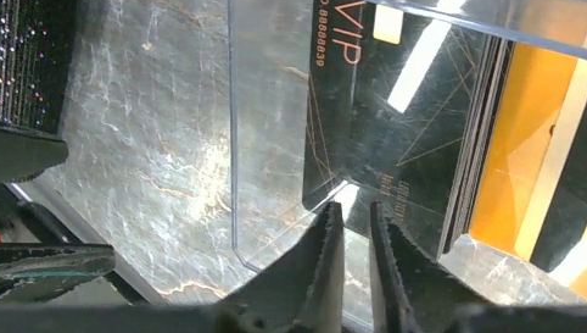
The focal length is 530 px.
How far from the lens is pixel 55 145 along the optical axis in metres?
0.245

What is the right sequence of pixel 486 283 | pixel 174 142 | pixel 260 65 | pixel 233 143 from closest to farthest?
pixel 486 283 → pixel 260 65 → pixel 233 143 → pixel 174 142

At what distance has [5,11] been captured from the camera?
0.250 meters

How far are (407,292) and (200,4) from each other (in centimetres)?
18.1

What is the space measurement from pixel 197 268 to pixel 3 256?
141 millimetres

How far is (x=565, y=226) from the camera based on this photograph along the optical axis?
6.26 inches

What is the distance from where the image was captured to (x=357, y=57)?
0.155 meters

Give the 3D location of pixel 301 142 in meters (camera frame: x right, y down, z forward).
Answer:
(0.004, -0.010, 0.225)

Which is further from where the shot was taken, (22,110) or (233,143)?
(22,110)

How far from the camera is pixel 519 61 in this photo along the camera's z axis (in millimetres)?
143

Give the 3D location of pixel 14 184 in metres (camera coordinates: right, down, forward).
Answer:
(-0.205, 0.013, 0.418)

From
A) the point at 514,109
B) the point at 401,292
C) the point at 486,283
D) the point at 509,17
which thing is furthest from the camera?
the point at 486,283

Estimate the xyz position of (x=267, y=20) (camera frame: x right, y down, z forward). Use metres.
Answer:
(-0.010, -0.058, 0.210)

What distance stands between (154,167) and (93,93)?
55 mm

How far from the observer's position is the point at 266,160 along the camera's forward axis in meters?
0.242

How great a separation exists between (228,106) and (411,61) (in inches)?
4.62

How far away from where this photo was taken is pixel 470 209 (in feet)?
0.578

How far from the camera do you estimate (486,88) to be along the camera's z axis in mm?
140

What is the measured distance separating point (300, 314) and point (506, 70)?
0.103 m

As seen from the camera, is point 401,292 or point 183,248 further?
point 183,248

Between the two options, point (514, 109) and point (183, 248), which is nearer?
point (514, 109)

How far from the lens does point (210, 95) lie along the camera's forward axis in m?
0.249

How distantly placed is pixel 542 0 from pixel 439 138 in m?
0.047
